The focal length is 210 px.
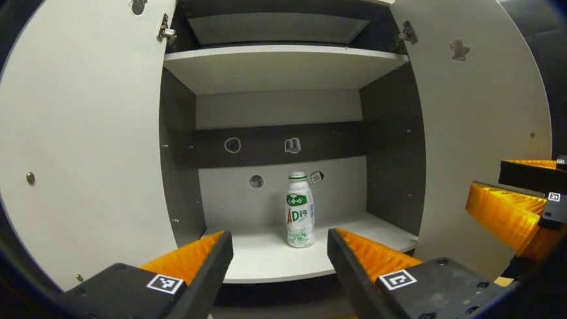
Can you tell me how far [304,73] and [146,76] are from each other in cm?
32.9

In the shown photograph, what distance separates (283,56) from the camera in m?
0.332

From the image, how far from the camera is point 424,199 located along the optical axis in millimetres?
355

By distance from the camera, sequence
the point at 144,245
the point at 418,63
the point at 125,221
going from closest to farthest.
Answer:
the point at 125,221, the point at 144,245, the point at 418,63

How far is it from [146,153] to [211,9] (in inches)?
14.56

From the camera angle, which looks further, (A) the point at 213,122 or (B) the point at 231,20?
(A) the point at 213,122

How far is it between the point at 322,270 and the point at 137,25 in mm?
543

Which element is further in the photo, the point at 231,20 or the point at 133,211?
the point at 231,20

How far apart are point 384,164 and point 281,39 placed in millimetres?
497

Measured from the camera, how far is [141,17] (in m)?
0.169

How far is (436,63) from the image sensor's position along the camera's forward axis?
0.259m

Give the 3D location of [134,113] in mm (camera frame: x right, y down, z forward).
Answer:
(-189, -60, 211)

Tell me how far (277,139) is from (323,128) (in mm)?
139

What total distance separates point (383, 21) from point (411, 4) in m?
0.123

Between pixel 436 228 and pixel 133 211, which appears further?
pixel 436 228

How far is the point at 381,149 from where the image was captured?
0.522m

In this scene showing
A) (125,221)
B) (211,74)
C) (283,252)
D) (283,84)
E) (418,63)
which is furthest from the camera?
(283,84)

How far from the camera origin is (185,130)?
17.82 inches

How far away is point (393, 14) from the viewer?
310 mm

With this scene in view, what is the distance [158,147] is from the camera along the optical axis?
285 mm

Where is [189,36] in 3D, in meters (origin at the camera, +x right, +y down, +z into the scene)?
(-0.236, -0.341, 0.398)

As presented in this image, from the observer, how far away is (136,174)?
21.9 centimetres

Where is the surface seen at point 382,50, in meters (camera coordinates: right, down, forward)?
(0.248, -0.293, 0.408)
